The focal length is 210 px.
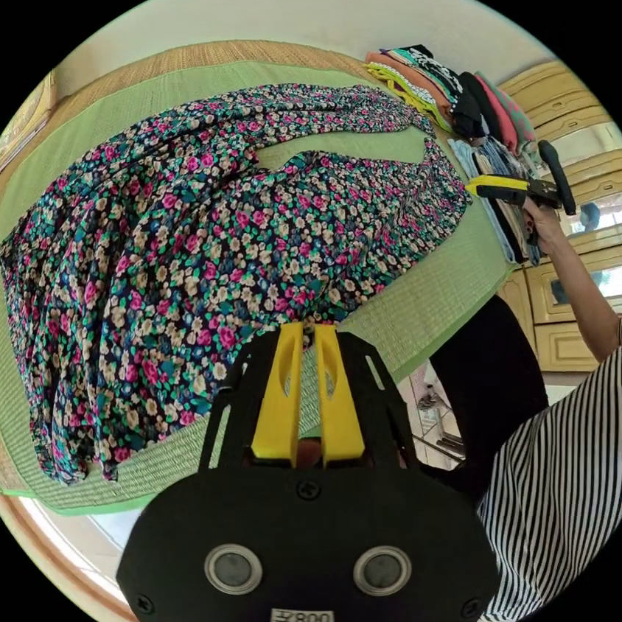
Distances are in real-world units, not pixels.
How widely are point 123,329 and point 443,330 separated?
41.2cm

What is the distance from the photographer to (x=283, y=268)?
22.5 centimetres

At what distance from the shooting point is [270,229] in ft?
0.76

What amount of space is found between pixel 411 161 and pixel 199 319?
50.8 centimetres

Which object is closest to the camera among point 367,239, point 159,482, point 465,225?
point 159,482

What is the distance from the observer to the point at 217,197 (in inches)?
8.50

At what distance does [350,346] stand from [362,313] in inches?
5.79

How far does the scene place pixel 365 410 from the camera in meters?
0.07

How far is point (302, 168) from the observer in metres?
0.25

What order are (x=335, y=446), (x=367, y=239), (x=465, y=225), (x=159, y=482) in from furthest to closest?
(x=465, y=225)
(x=367, y=239)
(x=159, y=482)
(x=335, y=446)

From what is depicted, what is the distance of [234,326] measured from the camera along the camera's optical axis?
19.4 cm

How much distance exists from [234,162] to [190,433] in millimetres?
303

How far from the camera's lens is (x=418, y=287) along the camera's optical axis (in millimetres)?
284

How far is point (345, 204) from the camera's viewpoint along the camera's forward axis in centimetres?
27.0

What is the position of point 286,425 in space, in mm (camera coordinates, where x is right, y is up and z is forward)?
(-9, -40, 66)

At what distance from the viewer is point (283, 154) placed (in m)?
0.26

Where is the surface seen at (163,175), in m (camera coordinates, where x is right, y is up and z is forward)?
(-0.183, 0.177, 0.194)

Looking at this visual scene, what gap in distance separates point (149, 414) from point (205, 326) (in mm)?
108

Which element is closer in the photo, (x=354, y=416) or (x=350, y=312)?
(x=354, y=416)

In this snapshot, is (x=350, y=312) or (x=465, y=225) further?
(x=465, y=225)

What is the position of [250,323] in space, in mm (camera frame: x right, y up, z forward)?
(-59, -12, 200)

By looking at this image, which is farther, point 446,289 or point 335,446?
point 446,289

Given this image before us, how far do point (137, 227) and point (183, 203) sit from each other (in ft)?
0.18
